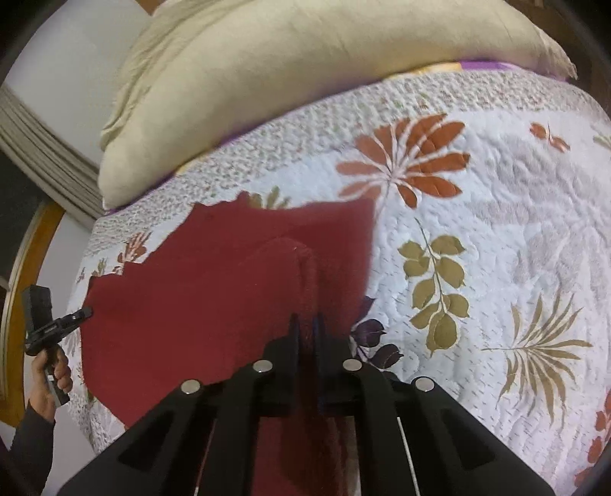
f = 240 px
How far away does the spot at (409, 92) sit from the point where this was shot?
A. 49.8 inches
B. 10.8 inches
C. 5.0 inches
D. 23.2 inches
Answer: B.
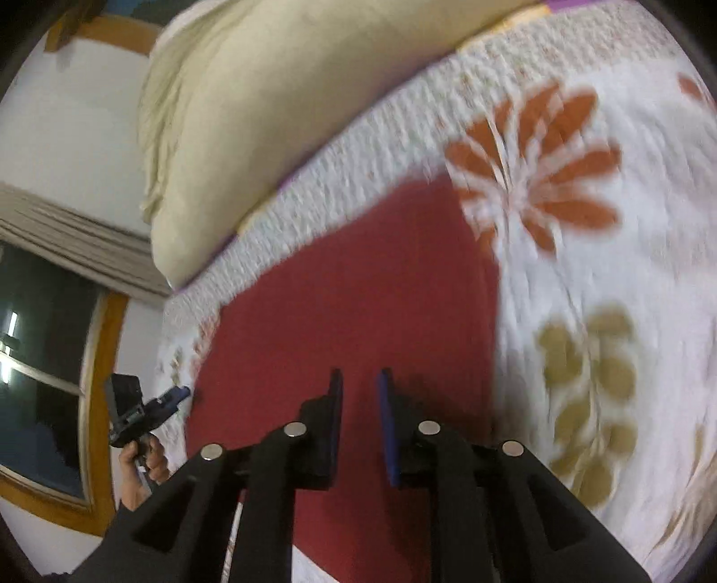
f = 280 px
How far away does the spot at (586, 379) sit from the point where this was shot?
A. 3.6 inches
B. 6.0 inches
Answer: A.
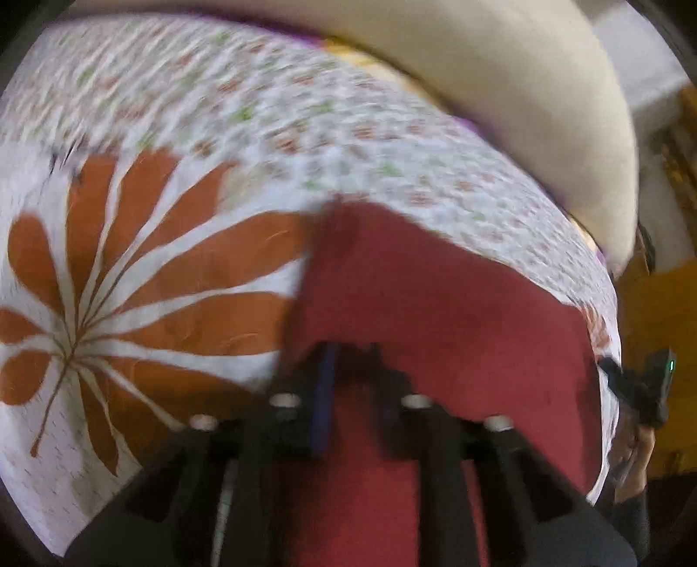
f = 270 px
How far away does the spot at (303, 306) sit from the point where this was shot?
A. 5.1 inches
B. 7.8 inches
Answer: A.
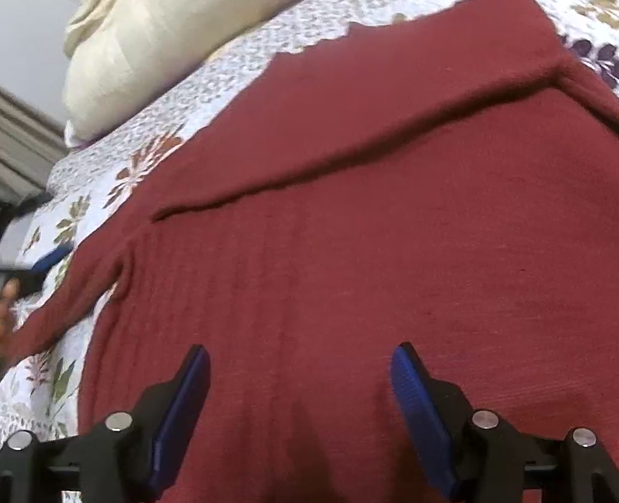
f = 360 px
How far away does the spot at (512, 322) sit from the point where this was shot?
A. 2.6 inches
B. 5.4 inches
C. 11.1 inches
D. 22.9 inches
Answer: B.
